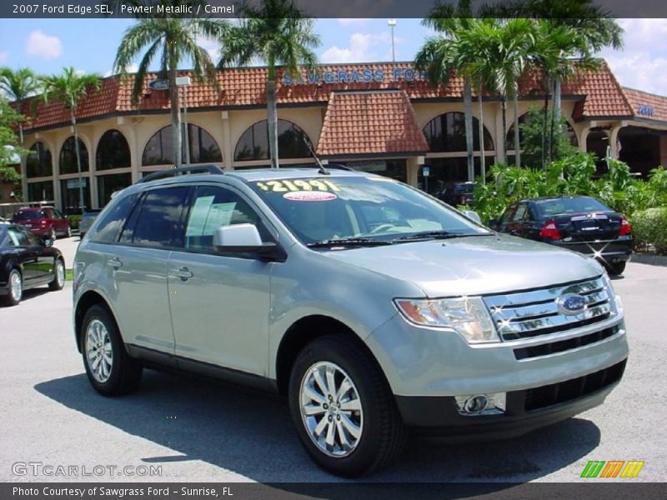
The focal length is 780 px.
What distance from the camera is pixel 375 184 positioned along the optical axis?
6.16m

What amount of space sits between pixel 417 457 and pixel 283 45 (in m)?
28.9

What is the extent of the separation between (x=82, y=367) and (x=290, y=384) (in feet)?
13.7

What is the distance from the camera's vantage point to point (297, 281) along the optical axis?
486 centimetres

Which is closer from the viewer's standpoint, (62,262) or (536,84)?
(62,262)

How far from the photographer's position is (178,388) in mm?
7168

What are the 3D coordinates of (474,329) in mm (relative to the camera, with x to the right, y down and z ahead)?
(768, 433, 4223)

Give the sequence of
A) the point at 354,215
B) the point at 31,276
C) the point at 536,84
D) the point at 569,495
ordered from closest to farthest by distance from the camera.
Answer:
the point at 569,495, the point at 354,215, the point at 31,276, the point at 536,84

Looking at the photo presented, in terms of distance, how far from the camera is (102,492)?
4637 mm

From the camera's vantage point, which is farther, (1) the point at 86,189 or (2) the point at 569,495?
(1) the point at 86,189

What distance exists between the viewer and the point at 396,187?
630 centimetres

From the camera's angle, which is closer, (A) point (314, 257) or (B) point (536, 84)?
(A) point (314, 257)

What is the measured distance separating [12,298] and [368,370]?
11663mm

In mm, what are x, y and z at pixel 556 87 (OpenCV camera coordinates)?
(10136, -7408, 35312)

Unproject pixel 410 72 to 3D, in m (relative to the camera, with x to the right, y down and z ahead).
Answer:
(3.82, -8.76, 38.44)

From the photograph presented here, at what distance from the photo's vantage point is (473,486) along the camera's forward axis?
14.5ft

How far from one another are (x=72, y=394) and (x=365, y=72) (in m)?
32.7

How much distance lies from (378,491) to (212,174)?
2889 mm

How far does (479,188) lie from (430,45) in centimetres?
1527

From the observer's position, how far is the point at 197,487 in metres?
4.59

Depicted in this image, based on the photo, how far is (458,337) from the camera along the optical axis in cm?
419

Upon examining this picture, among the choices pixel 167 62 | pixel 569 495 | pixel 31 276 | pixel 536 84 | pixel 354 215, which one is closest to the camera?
pixel 569 495

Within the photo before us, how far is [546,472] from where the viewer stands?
459cm
